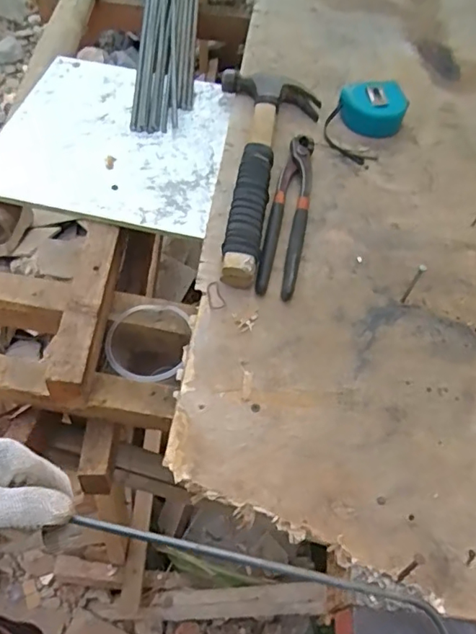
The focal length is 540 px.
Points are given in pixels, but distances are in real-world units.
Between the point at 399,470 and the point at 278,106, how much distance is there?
0.460m

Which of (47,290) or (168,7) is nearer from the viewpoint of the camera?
(47,290)

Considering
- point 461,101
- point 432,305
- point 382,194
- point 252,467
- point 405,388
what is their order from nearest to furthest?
point 252,467, point 405,388, point 432,305, point 382,194, point 461,101

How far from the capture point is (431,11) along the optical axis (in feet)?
2.796

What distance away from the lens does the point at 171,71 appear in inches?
29.65

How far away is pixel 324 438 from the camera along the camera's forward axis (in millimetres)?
449

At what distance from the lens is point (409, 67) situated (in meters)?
0.778

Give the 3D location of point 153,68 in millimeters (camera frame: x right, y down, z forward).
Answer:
(-118, -348, 734)

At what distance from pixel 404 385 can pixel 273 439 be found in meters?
0.129

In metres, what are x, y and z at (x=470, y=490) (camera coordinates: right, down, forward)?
(0.184, 0.138, 0.434)

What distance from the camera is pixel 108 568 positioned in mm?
1228

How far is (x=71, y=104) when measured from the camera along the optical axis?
67.8cm

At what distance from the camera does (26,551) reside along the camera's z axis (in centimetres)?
127.8

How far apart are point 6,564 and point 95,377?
0.996 m

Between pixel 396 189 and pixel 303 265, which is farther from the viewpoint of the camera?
pixel 396 189

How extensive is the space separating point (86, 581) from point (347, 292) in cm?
105.6

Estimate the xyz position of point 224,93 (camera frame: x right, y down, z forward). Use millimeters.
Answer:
(-18, -298, 703)

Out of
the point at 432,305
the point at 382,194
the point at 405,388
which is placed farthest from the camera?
the point at 382,194

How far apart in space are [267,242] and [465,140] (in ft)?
1.067

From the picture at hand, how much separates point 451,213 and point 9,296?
498 millimetres

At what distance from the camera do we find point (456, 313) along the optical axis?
53.2 centimetres

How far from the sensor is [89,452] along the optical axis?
55.1cm

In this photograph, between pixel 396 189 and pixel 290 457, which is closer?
pixel 290 457
